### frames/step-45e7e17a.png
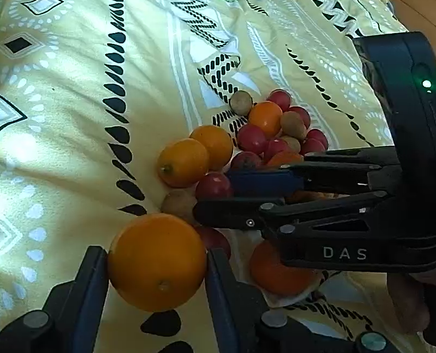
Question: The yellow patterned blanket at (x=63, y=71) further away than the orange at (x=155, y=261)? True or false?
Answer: True.

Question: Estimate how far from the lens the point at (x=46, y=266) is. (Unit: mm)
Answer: 135

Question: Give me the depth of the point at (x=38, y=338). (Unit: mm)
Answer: 63

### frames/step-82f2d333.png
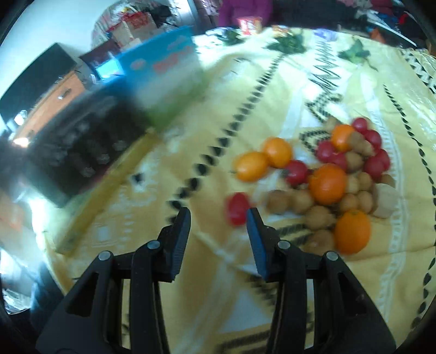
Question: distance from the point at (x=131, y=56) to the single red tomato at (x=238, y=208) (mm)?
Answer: 239

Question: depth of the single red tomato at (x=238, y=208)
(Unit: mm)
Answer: 141

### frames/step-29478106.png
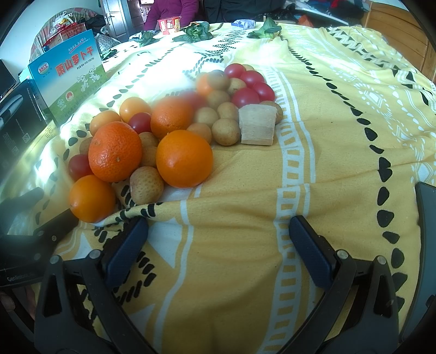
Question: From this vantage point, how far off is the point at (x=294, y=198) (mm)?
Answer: 92

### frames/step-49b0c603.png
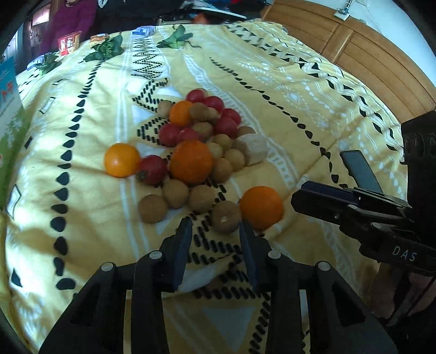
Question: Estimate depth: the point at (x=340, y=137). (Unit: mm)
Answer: 243

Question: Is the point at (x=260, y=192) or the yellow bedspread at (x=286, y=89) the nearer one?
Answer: point at (x=260, y=192)

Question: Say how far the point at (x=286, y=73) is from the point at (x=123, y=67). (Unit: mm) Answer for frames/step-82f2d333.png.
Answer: 296

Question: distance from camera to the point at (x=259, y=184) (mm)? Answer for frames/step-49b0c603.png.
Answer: 165

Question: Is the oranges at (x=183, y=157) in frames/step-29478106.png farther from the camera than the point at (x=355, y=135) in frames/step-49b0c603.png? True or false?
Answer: False.

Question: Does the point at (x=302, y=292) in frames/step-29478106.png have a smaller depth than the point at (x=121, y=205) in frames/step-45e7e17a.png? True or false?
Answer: True.

